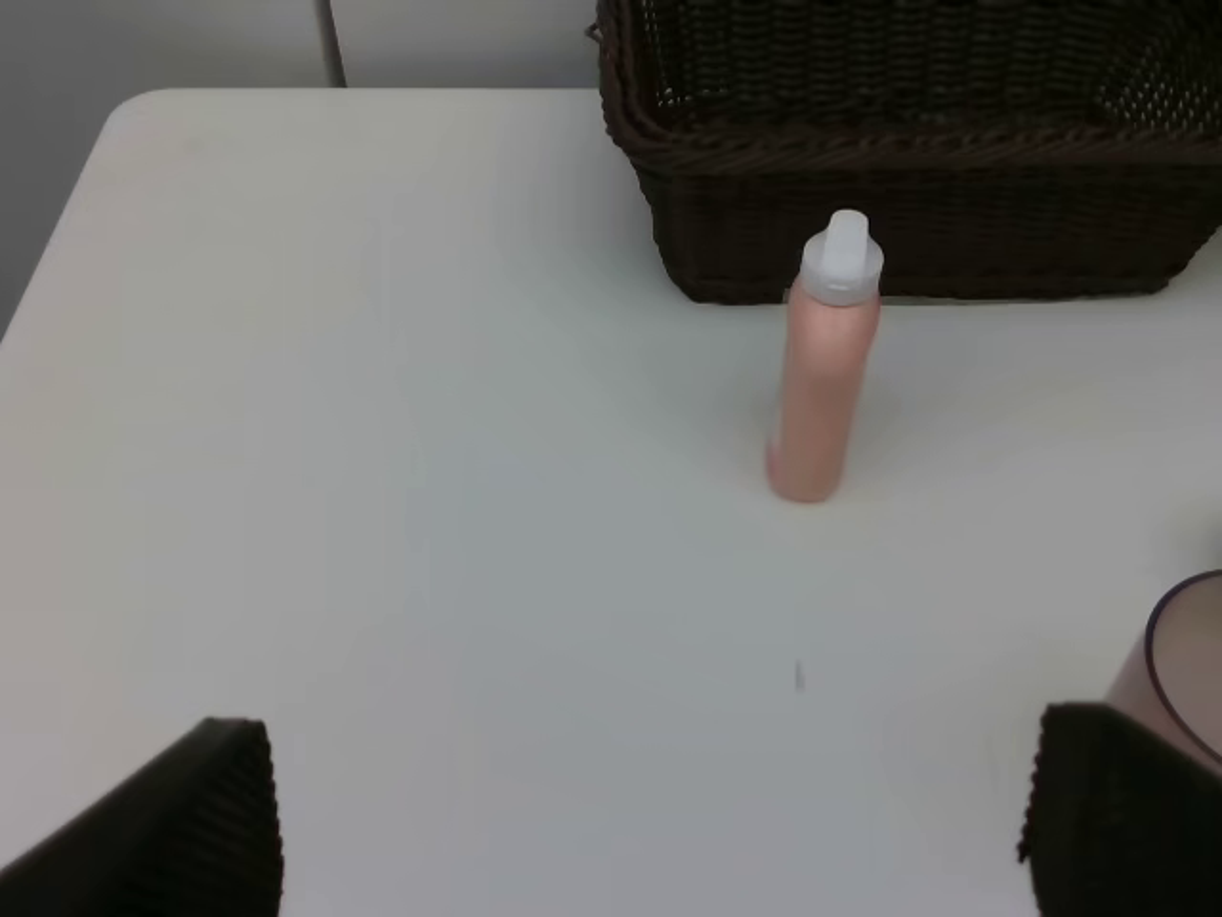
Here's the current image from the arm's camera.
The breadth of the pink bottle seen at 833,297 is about 2.9 centimeters.
